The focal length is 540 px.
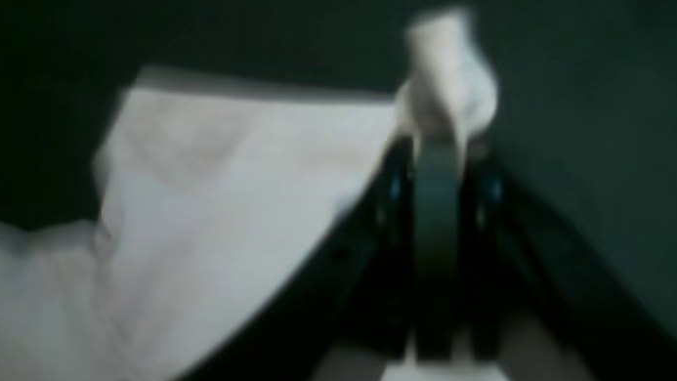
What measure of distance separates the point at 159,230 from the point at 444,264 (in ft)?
0.35

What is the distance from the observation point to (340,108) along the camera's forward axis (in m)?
0.17

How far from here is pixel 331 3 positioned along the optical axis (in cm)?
17.2

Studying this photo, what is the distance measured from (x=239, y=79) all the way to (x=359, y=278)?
4.53 inches

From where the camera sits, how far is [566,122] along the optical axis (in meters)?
0.16

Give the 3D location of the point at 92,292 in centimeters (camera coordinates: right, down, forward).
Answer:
(-7.7, 3.3, 19.1)

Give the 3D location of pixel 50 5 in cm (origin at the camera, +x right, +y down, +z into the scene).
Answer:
(-8.6, -5.7, 18.9)

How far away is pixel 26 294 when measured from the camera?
19.9cm

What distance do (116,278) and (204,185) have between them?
4.2 cm

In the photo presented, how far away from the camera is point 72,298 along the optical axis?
196 millimetres

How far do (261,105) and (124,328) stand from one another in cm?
8.1

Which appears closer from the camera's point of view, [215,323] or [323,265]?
[323,265]

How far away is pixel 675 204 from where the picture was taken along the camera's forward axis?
157 mm

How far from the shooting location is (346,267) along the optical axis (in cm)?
8.2

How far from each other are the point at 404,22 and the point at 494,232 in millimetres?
101

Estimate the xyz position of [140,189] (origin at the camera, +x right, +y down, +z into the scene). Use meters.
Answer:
(-0.059, 0.000, 0.180)

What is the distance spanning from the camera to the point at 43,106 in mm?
193

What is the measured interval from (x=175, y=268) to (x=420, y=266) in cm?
10.0

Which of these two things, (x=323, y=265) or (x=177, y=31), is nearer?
(x=323, y=265)

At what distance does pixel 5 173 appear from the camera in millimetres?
197

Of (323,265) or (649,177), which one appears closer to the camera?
(323,265)
